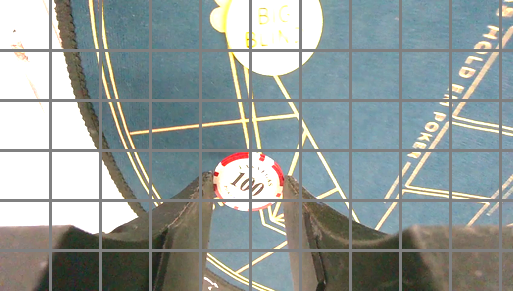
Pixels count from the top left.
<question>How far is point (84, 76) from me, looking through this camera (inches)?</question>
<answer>5.8 inches</answer>
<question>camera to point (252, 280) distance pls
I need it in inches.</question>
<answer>10.3 inches</answer>
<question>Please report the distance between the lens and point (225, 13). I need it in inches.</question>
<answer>5.3 inches</answer>
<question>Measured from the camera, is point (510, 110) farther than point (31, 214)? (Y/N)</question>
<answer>N</answer>
